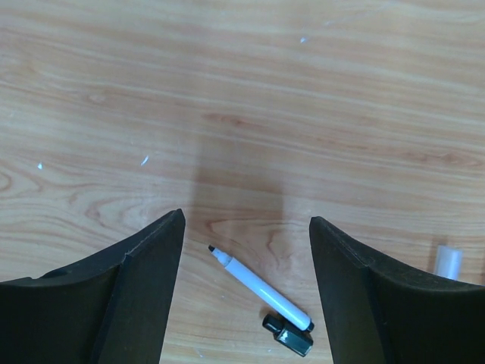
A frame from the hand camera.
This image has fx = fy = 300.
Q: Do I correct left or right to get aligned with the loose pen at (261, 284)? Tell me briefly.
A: With the gripper as reference, the loose pen at (261, 284) sits to the right.
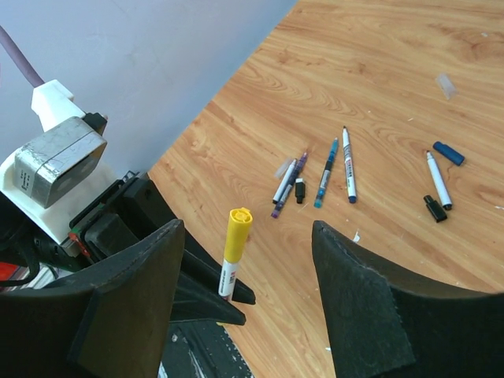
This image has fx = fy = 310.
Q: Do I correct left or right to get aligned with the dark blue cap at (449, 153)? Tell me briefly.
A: With the gripper as reference, the dark blue cap at (449, 153) sits to the right.
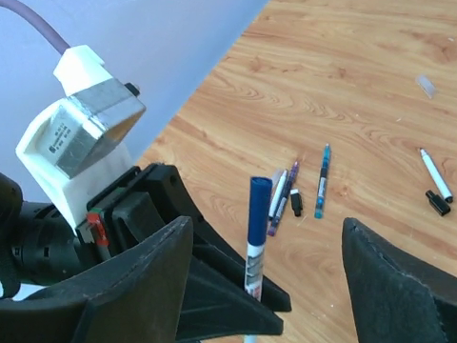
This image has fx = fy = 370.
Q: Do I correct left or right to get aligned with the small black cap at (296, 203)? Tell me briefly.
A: With the gripper as reference, the small black cap at (296, 203) sits to the right.
